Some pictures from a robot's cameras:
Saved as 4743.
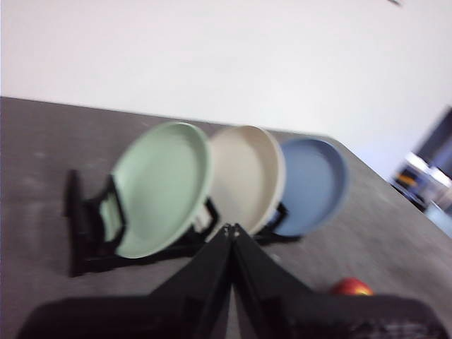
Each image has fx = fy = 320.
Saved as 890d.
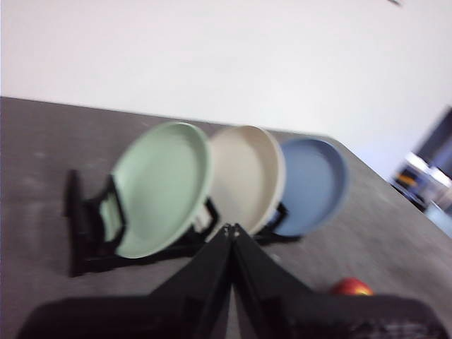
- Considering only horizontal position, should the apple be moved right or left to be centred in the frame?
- Left
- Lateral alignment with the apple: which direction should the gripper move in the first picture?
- Right
